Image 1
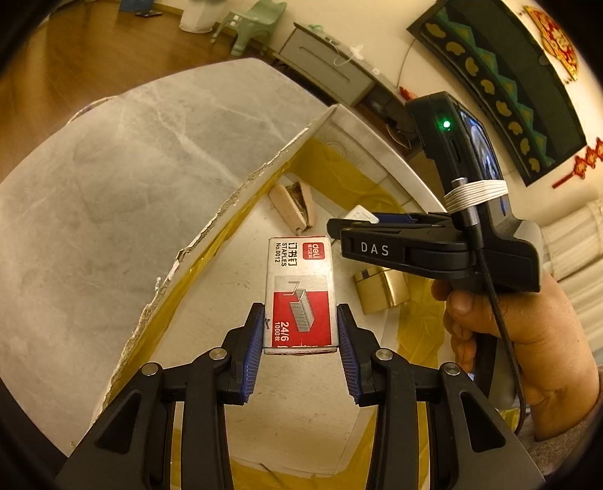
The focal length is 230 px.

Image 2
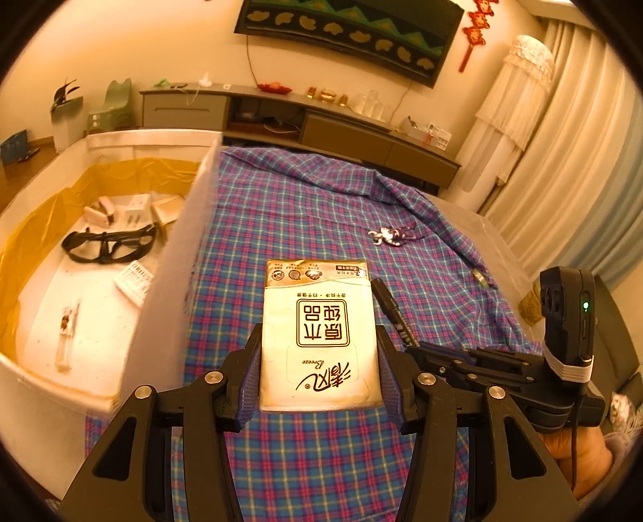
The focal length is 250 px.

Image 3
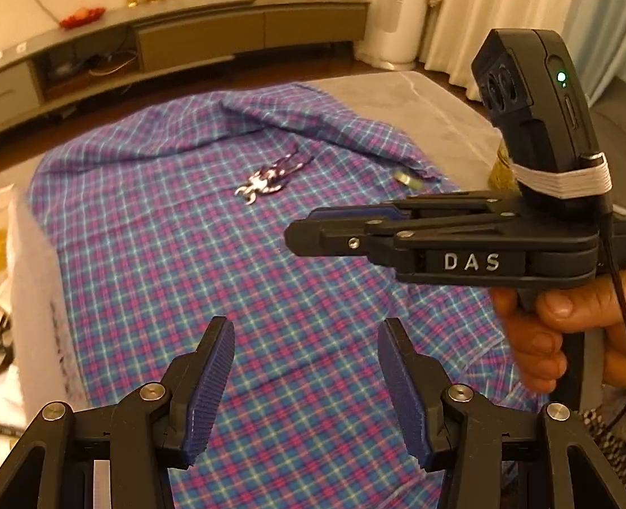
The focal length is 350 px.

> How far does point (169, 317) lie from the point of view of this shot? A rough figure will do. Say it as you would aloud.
thirty-two centimetres
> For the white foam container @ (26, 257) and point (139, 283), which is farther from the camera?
point (139, 283)
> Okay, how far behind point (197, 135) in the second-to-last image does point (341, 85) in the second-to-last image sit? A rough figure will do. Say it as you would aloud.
one hundred fourteen centimetres
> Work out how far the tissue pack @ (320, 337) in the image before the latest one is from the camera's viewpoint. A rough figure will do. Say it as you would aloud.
ten centimetres
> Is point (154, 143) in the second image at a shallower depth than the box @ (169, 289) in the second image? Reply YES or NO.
NO
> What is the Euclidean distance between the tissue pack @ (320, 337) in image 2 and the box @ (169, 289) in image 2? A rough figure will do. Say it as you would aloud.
ten centimetres
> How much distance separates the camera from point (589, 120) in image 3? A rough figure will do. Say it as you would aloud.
nine centimetres
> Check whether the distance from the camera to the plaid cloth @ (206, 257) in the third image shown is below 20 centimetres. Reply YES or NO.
NO
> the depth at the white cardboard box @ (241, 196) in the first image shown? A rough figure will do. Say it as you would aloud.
ten centimetres
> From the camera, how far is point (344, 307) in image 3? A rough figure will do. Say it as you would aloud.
thirty-four centimetres
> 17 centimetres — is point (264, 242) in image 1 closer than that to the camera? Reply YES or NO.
NO
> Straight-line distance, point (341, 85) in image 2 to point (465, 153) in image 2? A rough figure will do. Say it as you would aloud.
one hundred five centimetres
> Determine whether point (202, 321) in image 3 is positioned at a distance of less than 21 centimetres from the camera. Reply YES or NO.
NO
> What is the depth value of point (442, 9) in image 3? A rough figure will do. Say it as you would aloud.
one hundred forty-six centimetres
